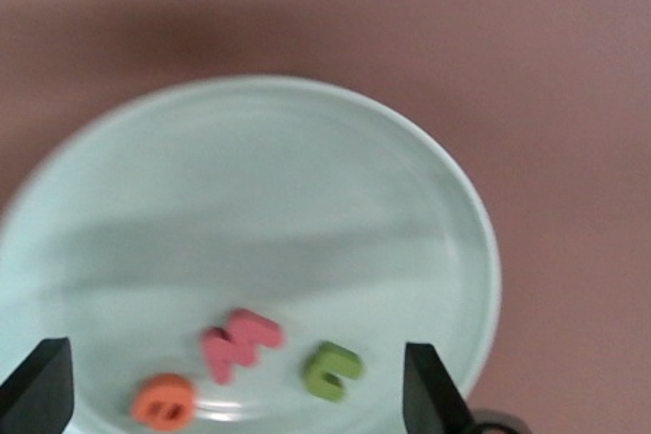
Which ways, and how much each, should the gripper shift so its fingertips land on the green plate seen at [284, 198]? (in mm) Number only. Count right and down and forward as positive. [13, -33, 66]
